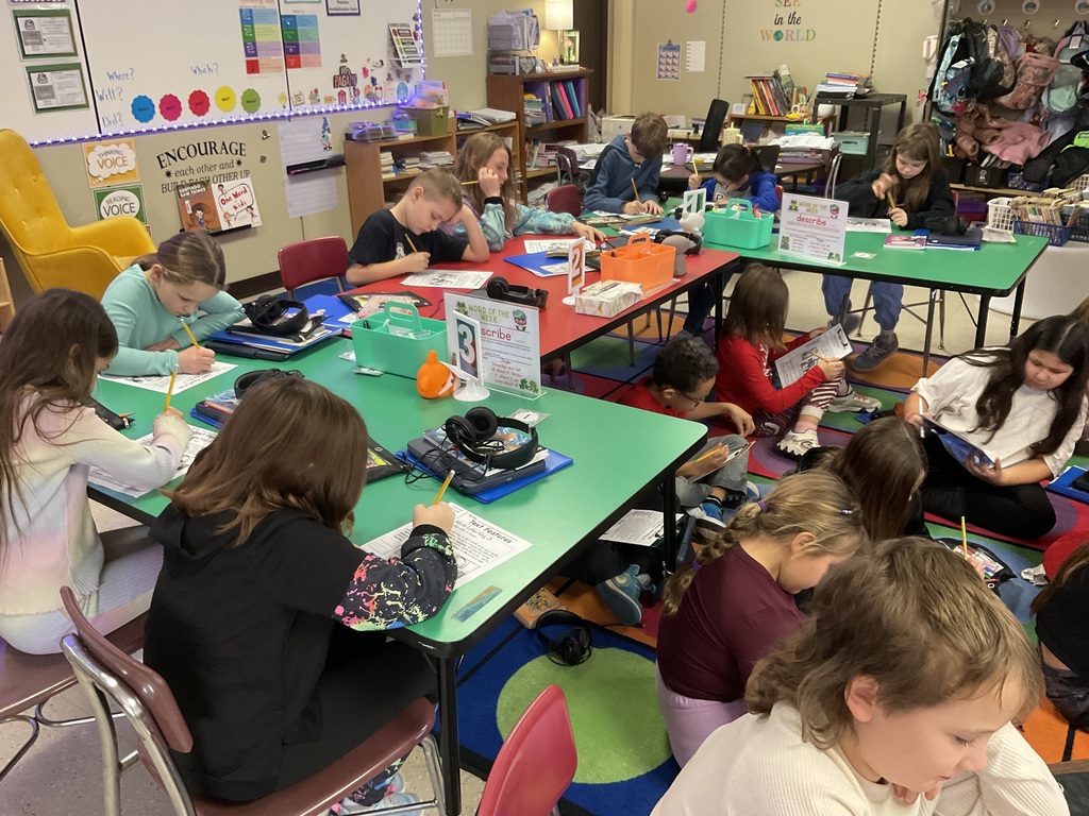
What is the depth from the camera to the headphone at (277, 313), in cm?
257.7
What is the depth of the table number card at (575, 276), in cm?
290.5
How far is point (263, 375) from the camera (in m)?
2.023
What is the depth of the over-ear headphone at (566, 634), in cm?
234.6
